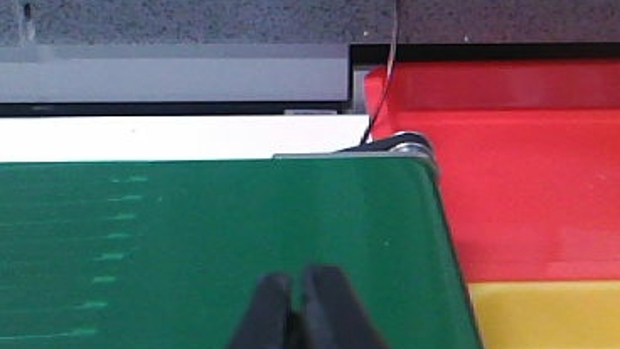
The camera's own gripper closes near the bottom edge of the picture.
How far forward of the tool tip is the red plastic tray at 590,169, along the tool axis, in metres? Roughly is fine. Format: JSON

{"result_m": 0.38}

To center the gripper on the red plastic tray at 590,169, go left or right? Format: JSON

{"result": "right"}

